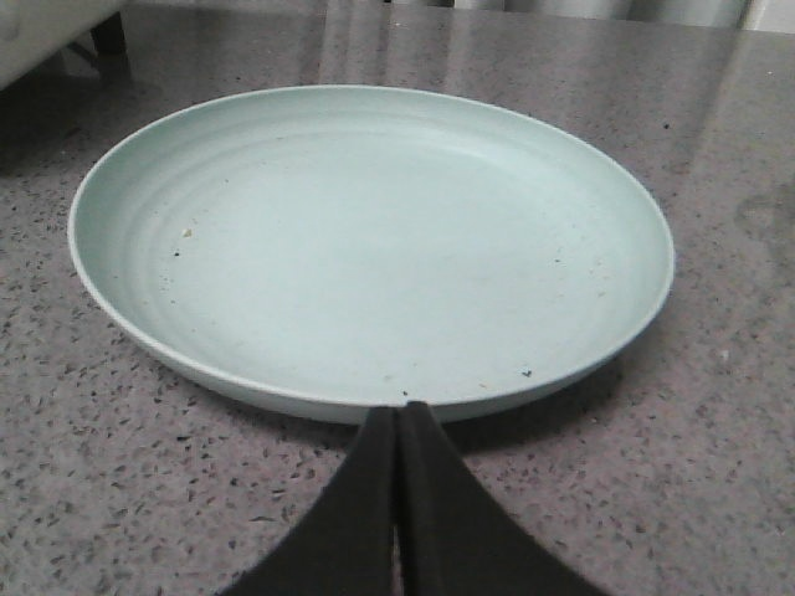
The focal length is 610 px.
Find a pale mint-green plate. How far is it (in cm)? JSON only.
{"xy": [373, 250], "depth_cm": 23.2}
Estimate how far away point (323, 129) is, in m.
0.29
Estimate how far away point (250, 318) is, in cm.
19.8
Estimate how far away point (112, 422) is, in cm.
16.5
